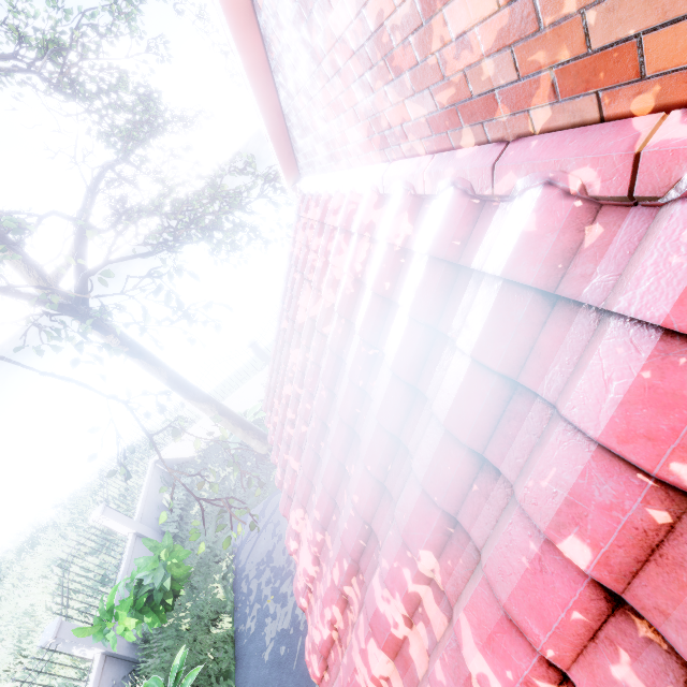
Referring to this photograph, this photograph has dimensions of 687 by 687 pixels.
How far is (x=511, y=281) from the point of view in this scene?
1.56 meters

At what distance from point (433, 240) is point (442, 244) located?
88 millimetres

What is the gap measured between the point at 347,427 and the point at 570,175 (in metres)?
2.47

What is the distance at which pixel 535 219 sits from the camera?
1476 millimetres

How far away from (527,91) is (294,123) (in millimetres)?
3735

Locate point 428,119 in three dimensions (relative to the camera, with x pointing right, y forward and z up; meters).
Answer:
(0.52, 2.10, 1.37)

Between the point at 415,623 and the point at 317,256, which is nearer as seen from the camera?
the point at 415,623

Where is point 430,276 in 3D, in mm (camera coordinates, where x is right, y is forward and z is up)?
(546, 2143, 418)

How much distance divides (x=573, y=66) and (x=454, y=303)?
111 centimetres

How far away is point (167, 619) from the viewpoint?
910cm

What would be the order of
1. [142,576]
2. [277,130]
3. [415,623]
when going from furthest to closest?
[142,576], [277,130], [415,623]

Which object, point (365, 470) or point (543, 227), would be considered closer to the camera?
point (543, 227)

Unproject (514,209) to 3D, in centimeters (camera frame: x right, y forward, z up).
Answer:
(80, 161, 63)

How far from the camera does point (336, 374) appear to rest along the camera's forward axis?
11.9ft

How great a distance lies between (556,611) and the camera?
1.23m

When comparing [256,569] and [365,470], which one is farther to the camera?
[256,569]

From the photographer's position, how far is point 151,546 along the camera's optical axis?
26.7ft

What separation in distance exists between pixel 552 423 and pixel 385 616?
5.90ft

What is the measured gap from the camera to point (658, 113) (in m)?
1.11

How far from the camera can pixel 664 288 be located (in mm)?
1011

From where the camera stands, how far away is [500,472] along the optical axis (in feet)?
5.29

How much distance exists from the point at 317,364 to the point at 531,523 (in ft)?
10.2

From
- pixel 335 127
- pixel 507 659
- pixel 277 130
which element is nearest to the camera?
pixel 507 659
